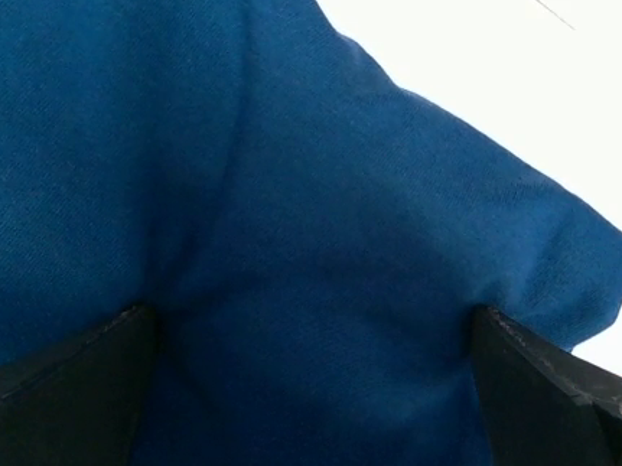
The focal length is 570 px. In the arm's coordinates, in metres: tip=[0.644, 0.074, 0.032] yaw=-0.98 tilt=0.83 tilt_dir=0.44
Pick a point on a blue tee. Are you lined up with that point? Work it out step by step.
Blue tee: pixel (241, 266)
Where the gripper would land, going straight down: (309, 318)
Gap right in the picture ≈ -0.017 m
Gap up in the picture ≈ 0.015 m
Picture right, in the arm's axes = (cos(yaw), sin(yaw)) = (cos(-0.98), sin(-0.98)) = (0.557, -0.830)
Picture up, in the arm's axes = (-sin(yaw), cos(yaw)) = (0.830, 0.557)
Move = gap right · picture right + gap up · picture up = -0.017 · (0.557, -0.830) + 0.015 · (0.830, 0.557) = (0.003, 0.022) m
Target = tip + move = (0.644, 0.074) + (0.003, 0.022) = (0.647, 0.096) m
Distance to move = √(0.003² + 0.022²) = 0.022 m
Lined up (within 0.02 m)? 0.022 ≥ 0.02, so no
